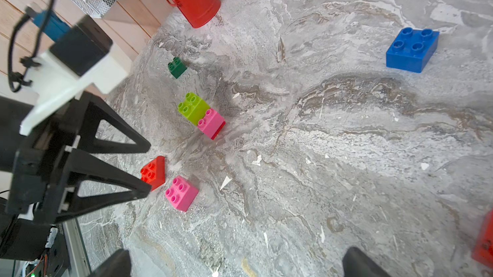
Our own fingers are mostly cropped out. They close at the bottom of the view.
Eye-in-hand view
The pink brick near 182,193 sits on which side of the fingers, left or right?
left

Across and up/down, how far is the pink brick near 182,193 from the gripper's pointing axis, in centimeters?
7.7 to the left / 10.7 down

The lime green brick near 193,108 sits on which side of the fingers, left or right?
left

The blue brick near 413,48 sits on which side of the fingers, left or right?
right

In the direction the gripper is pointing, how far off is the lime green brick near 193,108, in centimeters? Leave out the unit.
21.9

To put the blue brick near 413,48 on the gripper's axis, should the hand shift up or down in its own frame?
up

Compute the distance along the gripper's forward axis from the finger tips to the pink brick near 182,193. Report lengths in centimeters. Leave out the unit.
16.6

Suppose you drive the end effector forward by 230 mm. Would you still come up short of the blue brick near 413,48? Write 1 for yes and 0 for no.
0

